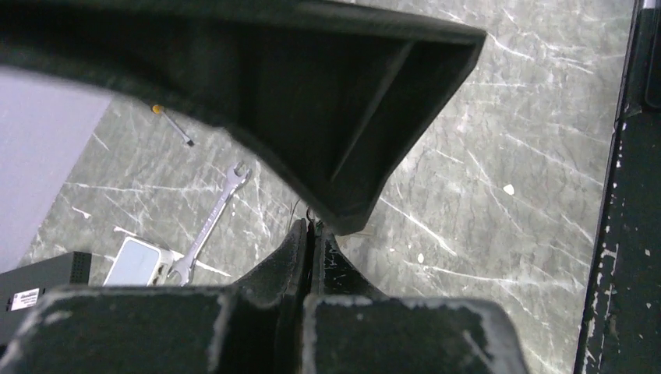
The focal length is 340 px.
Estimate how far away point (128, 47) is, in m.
0.050
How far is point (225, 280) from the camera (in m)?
0.386
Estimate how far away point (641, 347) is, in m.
0.249
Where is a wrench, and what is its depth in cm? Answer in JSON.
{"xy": [235, 181], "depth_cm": 42.7}
